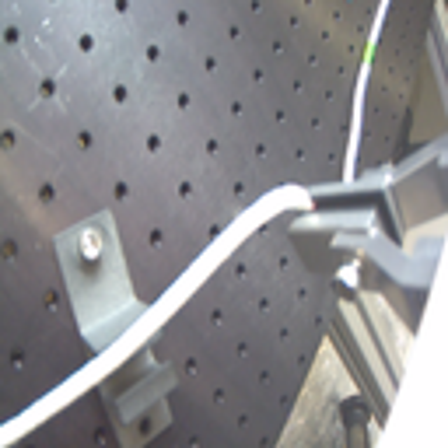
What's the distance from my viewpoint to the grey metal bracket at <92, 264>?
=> ~14.9 cm.
